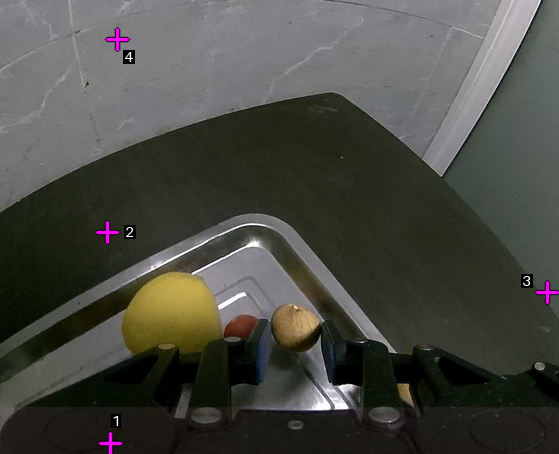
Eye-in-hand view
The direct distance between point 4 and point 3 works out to one hundred three centimetres.
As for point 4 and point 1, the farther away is point 4.
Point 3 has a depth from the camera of fifty-seven centimetres.
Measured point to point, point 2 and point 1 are twenty-three centimetres apart.
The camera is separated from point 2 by twenty-four centimetres.
